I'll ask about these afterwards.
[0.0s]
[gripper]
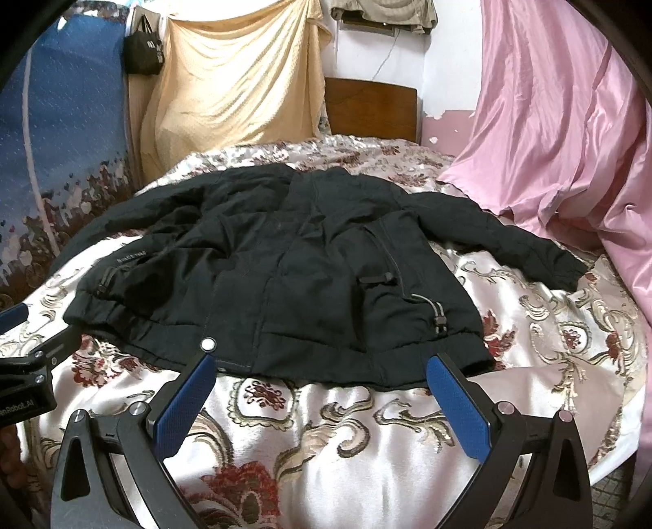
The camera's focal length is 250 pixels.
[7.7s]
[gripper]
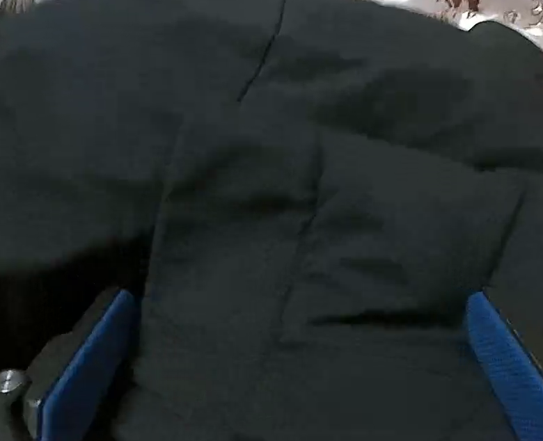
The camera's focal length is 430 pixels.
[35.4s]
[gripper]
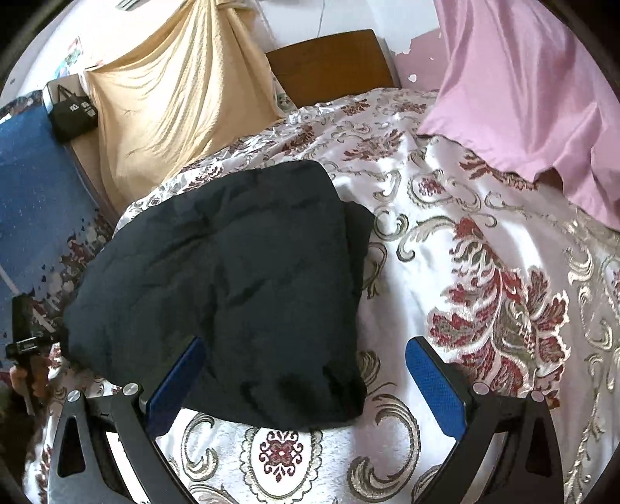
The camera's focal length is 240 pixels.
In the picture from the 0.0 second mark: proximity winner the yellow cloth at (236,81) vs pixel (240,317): pixel (240,317)
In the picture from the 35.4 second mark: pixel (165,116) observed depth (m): 0.946
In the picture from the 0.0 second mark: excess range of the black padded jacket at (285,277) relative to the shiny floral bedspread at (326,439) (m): 0.135
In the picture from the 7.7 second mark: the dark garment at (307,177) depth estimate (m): 0.117
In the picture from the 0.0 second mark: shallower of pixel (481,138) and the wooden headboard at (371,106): pixel (481,138)
